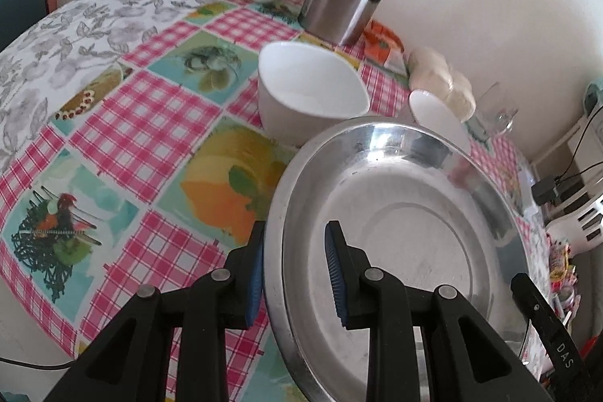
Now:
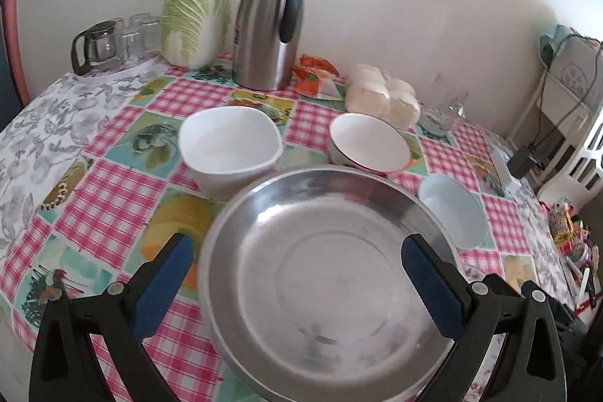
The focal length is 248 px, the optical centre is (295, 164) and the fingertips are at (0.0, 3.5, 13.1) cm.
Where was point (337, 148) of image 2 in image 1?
[414, 121]
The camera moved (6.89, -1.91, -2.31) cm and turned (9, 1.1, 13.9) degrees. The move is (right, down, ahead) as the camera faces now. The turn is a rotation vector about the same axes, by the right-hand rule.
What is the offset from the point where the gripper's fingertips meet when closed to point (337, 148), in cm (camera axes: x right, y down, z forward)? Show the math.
In image 1: (414, 121)
Lens distortion: too large to triangulate
Estimated depth: about 27.4 cm
Right of the camera = (x - centre x) * depth / focal length = (337 - 295) * 27.4 / 248 = 4.6 cm
Down from the camera = (y - centre y) * depth / focal length = (148 - 164) * 27.4 / 248 = -1.8 cm
From the fingertips = (right, down, depth) - fingertips = (4.6, -1.8, 27.4) - (0.0, 3.5, 13.1) = (4.6, -5.3, 14.3) cm
Is that point where the fingertips would close? no
